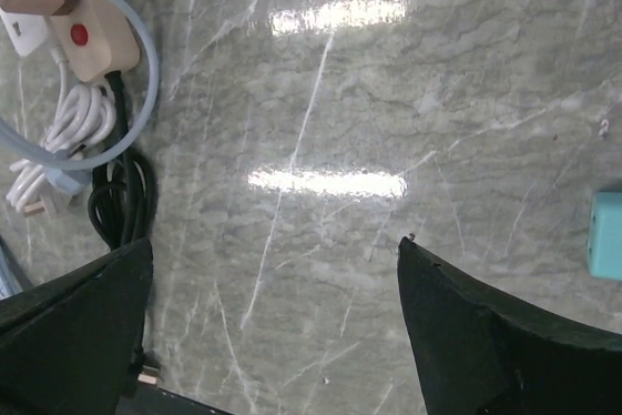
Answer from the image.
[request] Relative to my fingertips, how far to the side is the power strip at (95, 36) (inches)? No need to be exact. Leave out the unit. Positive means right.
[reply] -5
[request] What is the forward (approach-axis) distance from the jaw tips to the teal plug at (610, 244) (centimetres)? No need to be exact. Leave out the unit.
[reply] 4
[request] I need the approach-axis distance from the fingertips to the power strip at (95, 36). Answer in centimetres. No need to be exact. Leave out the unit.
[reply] 21
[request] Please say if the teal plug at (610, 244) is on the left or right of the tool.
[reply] right
